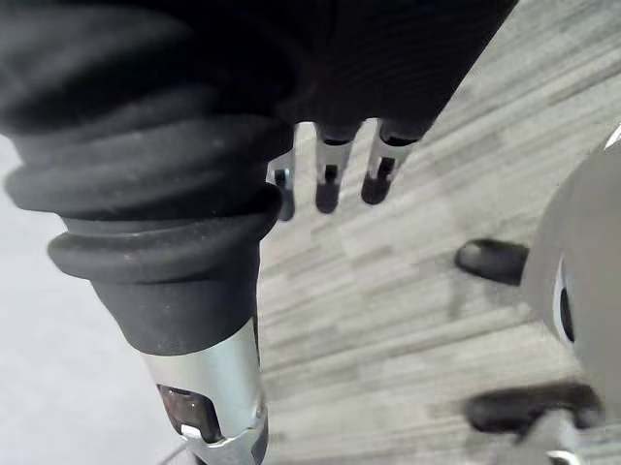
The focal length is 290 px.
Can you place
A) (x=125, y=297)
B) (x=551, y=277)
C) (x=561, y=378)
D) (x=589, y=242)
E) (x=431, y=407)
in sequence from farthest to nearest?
(x=431, y=407)
(x=561, y=378)
(x=551, y=277)
(x=589, y=242)
(x=125, y=297)

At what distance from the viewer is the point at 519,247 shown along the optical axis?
498 mm

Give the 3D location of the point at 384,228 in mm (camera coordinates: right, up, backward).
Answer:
(164, 34, -597)

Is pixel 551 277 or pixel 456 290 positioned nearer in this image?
pixel 551 277

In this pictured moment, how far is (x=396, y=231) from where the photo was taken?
1.930ft

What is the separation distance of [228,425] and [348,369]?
0.610m

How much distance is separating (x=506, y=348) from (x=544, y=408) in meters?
0.102

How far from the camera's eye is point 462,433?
543 mm

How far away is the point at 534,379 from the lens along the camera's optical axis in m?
0.492

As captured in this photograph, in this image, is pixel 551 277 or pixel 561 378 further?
pixel 561 378

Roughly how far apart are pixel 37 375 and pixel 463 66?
0.787 metres

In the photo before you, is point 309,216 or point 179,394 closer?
point 179,394

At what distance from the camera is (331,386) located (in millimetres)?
653

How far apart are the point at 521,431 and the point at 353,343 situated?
0.310 metres

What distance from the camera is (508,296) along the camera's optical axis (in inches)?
20.18

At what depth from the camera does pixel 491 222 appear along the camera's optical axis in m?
0.524

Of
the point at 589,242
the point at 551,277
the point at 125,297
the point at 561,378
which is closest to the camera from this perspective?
the point at 125,297

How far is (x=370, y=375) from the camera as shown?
2.016 feet

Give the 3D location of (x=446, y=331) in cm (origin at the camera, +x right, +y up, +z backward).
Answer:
(26.7, -16.3, -55.3)

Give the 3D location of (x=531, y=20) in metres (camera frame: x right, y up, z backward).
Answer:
(0.394, 0.390, -0.503)

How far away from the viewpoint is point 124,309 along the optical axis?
0.060m

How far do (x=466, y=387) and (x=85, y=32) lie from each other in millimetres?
664

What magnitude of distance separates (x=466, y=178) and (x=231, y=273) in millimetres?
587
